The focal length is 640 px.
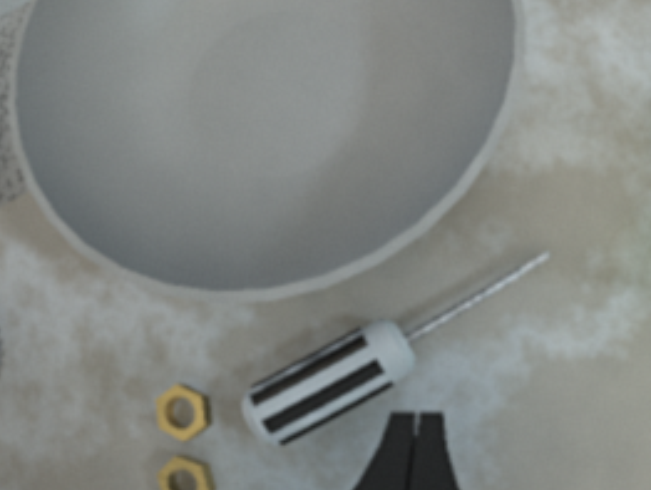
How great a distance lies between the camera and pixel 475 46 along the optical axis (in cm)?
19.1

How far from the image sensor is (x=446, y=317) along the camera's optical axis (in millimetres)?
191

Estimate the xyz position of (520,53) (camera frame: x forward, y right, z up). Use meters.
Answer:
(0.165, 0.054, 0.053)

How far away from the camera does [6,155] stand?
239 mm

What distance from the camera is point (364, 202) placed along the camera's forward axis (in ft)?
0.66

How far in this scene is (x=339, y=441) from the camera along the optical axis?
0.653 ft

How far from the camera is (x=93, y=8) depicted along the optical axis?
0.21 meters

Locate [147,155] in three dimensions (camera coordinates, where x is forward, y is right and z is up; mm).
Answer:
(218, -63, 29)

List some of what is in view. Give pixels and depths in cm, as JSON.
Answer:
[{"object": "nut", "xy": [172, 421], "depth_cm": 20.3}, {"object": "screwdriver", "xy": [346, 371], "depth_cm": 18.4}, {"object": "bowl", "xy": [264, 68], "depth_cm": 22.6}]

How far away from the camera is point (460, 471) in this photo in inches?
7.54

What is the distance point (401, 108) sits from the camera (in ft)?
0.70
